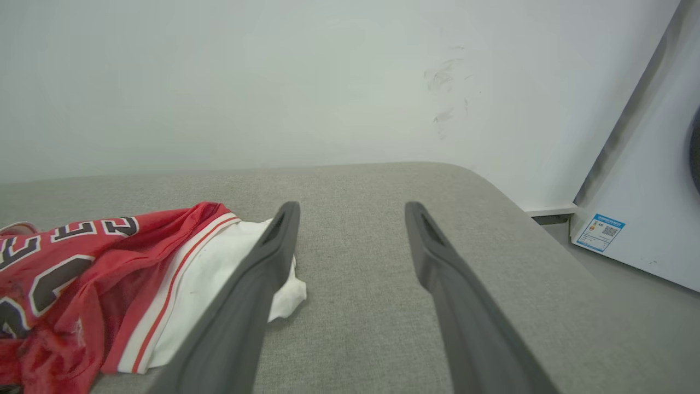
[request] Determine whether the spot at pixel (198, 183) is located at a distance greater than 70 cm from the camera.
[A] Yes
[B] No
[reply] B
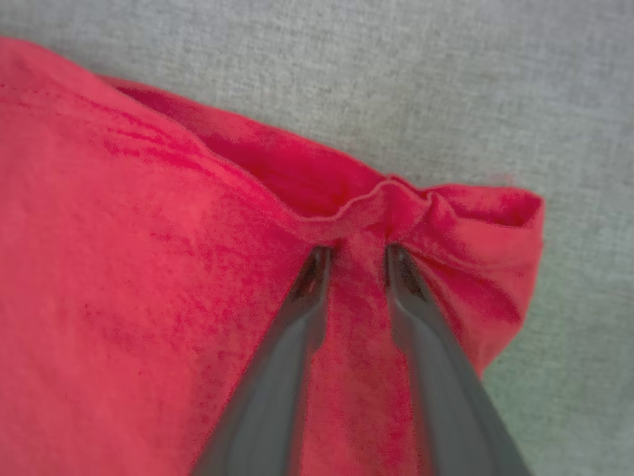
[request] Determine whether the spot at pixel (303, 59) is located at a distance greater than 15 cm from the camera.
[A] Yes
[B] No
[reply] B
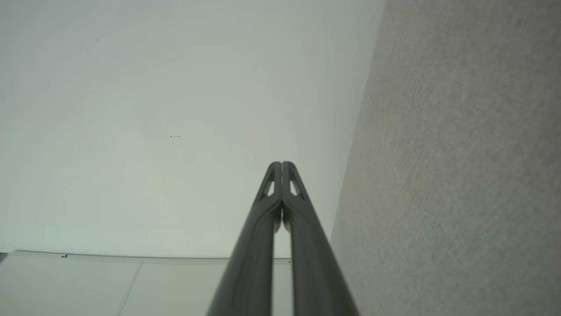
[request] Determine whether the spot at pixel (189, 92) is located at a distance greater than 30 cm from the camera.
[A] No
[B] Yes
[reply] B
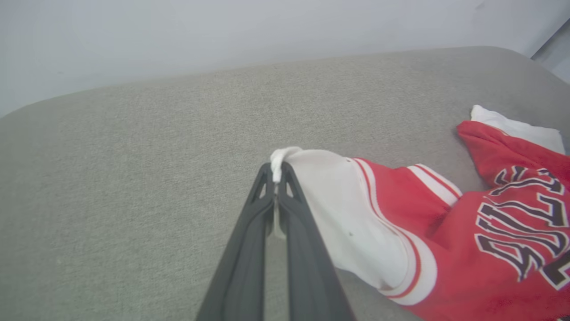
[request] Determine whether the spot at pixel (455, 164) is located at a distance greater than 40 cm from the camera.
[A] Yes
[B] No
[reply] B
